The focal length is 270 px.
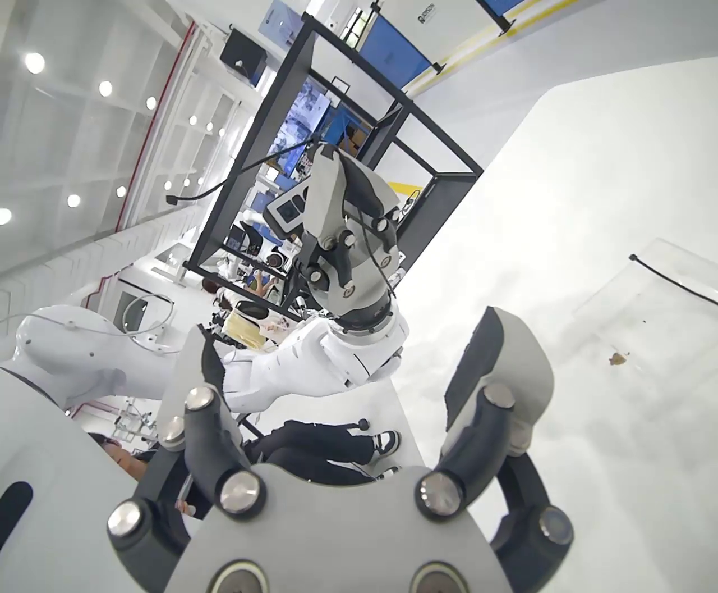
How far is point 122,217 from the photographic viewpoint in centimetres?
375.4

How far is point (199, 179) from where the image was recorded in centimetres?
489.0

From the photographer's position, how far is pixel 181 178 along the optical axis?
4674mm

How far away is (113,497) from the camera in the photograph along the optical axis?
0.251 m

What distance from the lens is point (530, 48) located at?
5.449 feet

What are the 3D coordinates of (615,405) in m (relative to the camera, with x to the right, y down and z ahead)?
(0.231, 0.095, 0.214)

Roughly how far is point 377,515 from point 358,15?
5.016 m

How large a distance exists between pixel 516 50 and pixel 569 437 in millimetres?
2722

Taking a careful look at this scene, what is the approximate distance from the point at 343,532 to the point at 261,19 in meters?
4.086

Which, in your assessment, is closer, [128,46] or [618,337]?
[618,337]

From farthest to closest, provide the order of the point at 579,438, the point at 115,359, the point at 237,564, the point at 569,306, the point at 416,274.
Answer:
the point at 416,274 > the point at 115,359 > the point at 569,306 > the point at 579,438 > the point at 237,564

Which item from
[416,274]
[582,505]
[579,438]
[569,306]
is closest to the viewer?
[582,505]

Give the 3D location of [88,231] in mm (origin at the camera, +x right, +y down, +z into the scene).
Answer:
(-3353, -829, 3341)

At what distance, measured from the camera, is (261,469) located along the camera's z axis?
6.1 centimetres

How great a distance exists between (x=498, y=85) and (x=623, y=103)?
81.68 inches

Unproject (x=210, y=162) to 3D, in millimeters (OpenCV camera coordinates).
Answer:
(-2509, -2401, 4826)

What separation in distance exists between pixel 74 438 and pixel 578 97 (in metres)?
0.809

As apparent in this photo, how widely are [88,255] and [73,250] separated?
0.705ft

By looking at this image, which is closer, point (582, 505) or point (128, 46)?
point (582, 505)

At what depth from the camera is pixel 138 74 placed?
2.727 metres

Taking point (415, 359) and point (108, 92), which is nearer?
point (415, 359)

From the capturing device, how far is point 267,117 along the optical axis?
767 millimetres

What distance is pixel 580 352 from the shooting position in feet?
0.841
